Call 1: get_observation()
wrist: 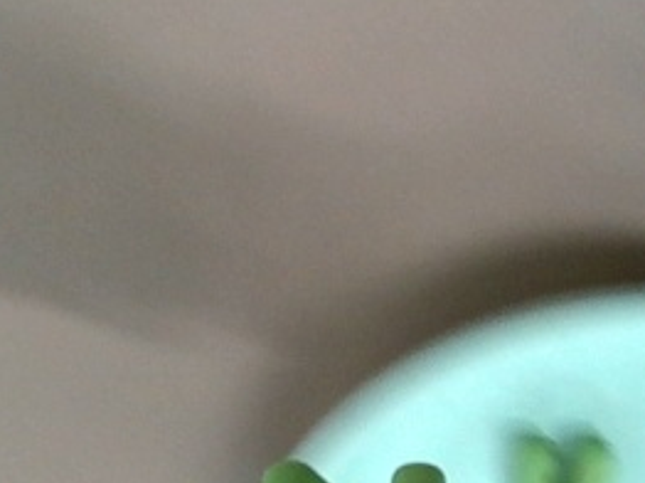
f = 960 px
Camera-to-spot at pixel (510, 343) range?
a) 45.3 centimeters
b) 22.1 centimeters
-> b
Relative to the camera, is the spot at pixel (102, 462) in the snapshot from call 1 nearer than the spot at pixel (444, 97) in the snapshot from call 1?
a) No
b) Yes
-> a
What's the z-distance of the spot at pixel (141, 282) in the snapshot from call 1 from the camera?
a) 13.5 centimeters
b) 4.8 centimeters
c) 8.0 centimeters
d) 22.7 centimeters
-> d
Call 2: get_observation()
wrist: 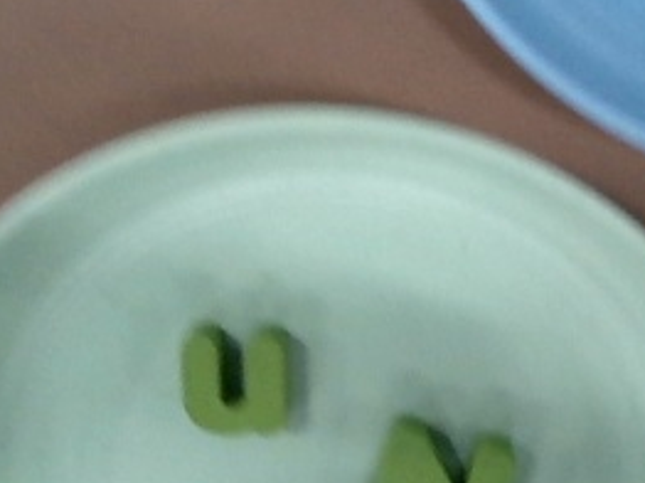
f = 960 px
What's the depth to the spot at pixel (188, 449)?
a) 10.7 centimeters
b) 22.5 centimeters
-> b
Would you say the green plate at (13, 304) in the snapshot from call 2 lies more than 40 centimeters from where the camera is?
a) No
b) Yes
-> a
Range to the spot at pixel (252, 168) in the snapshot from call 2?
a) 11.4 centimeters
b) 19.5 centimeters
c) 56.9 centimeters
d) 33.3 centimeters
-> b
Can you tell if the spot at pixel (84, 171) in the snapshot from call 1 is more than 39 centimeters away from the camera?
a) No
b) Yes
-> a
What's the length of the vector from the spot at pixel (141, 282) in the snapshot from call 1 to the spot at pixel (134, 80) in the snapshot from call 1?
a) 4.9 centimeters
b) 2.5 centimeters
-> a
